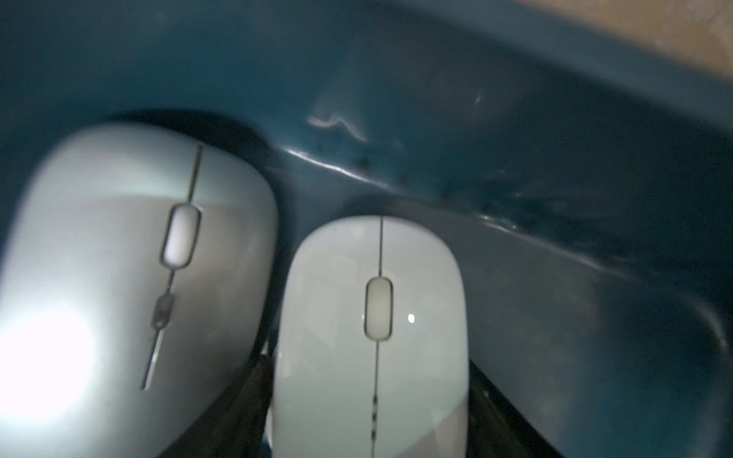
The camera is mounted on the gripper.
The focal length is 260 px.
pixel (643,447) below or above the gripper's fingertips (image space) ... below
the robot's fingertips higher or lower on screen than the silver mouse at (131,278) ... lower
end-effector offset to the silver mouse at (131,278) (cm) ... left 6.4, up 4.4, back 0.6
